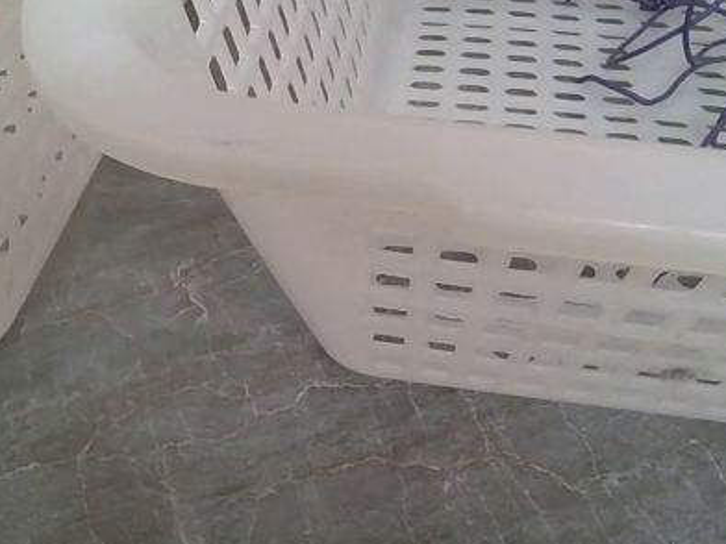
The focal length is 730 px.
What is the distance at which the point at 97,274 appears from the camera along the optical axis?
0.671 ft

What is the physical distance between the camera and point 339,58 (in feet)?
0.72

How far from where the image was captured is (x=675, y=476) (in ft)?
0.55

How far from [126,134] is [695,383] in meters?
0.12

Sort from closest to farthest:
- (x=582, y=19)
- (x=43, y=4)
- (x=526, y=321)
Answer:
1. (x=43, y=4)
2. (x=526, y=321)
3. (x=582, y=19)

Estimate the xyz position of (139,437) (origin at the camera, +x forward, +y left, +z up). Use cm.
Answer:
(17.2, 5.4, -4.0)

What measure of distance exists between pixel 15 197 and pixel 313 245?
8.5cm

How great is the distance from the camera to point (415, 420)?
176 millimetres

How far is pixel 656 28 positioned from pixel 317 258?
0.21m

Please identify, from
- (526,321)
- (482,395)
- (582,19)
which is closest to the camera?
(526,321)

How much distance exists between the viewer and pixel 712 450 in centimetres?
17.3

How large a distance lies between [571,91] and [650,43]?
4.2 centimetres

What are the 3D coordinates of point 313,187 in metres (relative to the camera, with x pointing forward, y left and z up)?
(0.081, 0.005, 0.009)

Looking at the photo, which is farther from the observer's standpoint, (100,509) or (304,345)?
(304,345)

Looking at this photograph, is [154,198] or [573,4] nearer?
[154,198]

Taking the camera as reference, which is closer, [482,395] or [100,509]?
[100,509]

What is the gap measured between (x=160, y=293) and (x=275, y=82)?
70 millimetres

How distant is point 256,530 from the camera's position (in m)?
0.16

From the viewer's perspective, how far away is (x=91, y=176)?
0.22 metres

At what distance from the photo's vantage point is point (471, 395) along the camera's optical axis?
182 millimetres

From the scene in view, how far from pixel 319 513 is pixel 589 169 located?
0.11 metres

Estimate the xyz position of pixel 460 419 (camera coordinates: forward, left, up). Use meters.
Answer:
(0.177, -0.024, -0.036)

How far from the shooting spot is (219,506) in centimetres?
16.1
